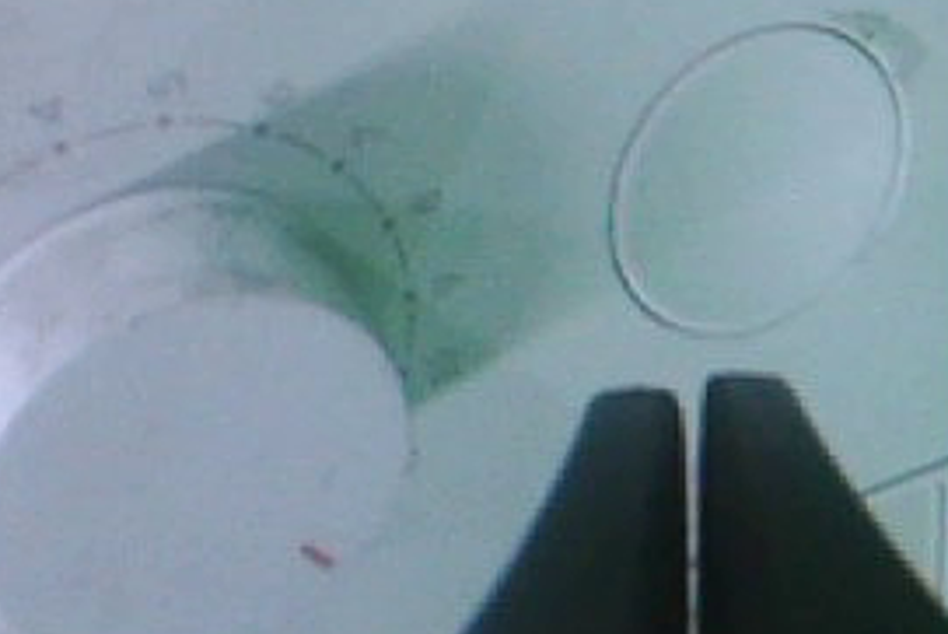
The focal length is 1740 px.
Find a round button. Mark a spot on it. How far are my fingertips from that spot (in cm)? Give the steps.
Where the fingertips would meet: pixel (655, 513), depth ~ 12.0 cm
Round button: pixel (757, 180), depth ~ 17.1 cm
Ahead = object depth - fingertip depth = 17.1 - 12.0 = 5.1 cm
Right of the fingertips ~ 1.0 cm
Down from the fingertips ~ -1.9 cm
Straight-line distance = sqrt(ahead**2 + right**2 + down**2) = sqrt(5.1**2 + 1.0**2 + (-1.9)**2) = 5.5 cm
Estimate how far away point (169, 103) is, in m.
0.144
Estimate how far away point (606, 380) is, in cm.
17.4
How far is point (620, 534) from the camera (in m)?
0.094
